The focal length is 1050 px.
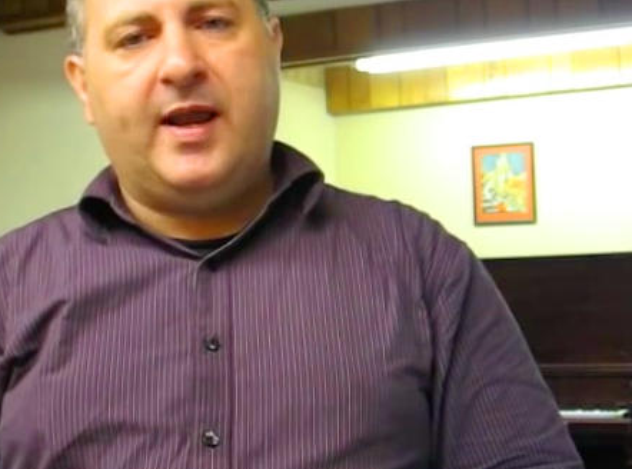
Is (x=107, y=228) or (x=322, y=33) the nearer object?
(x=107, y=228)

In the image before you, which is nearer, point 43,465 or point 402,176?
point 43,465

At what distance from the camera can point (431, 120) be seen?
9.86 ft

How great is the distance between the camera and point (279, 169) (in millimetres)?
1058

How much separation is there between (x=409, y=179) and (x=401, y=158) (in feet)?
0.22

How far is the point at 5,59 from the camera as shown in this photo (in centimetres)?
286

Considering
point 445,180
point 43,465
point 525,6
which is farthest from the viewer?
point 445,180

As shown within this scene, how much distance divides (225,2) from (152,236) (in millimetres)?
234

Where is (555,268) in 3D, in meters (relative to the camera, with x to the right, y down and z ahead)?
(0.68, 0.10, 2.99)

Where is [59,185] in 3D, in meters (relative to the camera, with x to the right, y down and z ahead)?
(-0.71, -0.14, 2.89)

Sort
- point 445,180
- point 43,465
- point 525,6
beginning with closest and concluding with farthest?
point 43,465 → point 525,6 → point 445,180

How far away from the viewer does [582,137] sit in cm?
265

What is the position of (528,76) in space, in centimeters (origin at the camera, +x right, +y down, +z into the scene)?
(54, -40, 267)

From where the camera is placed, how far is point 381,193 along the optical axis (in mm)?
3039

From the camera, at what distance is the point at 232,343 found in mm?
952

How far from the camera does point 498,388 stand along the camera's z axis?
0.94m

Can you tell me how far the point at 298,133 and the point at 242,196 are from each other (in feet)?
5.87

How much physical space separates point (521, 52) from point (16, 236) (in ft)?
6.06

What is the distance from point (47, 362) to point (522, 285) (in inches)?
88.8

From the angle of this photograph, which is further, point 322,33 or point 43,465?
point 322,33

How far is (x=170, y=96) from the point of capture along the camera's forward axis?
96cm

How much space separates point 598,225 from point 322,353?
2.00 metres

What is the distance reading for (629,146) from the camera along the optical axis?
2.56 m
